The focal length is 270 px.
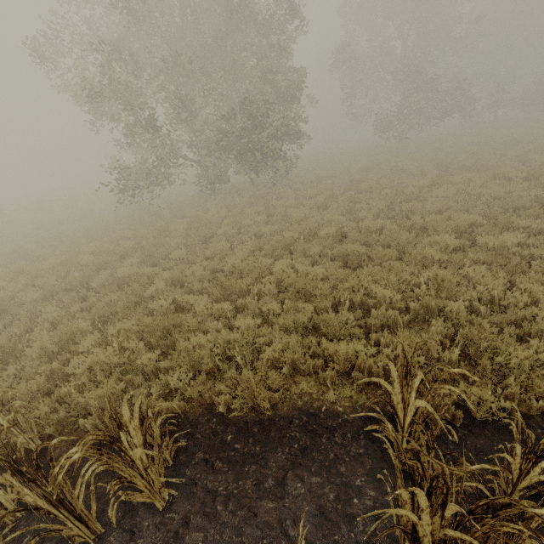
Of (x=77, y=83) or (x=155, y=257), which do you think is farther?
(x=77, y=83)

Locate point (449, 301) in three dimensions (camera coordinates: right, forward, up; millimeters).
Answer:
(3520, 5402, -582)

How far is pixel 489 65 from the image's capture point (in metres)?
31.1

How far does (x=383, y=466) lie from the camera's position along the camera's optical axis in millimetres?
3260

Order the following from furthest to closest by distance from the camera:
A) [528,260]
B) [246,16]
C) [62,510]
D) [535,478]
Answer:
[246,16] > [528,260] > [62,510] > [535,478]

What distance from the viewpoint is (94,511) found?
298 centimetres

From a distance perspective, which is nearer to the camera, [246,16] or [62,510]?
[62,510]

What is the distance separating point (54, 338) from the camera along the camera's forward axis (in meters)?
5.88

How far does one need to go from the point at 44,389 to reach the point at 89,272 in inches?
225

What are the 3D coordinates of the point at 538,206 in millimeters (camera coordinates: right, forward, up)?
(8289, 8461, 2023)

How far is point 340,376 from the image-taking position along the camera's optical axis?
14.7 ft

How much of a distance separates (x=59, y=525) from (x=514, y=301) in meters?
7.34

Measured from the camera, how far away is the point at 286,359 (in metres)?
4.59

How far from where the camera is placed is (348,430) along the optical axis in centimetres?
370

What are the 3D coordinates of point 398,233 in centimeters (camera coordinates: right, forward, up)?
(395, 852, 121)

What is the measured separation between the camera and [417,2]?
75.4ft

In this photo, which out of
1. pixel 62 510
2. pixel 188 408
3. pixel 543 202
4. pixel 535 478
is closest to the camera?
pixel 535 478

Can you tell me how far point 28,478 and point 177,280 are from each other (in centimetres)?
617

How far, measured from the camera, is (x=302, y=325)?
16.8 feet

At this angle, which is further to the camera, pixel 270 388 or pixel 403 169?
pixel 403 169

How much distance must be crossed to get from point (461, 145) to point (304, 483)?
1091 inches

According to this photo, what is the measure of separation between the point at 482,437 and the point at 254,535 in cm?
292

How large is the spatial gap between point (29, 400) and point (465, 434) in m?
6.98
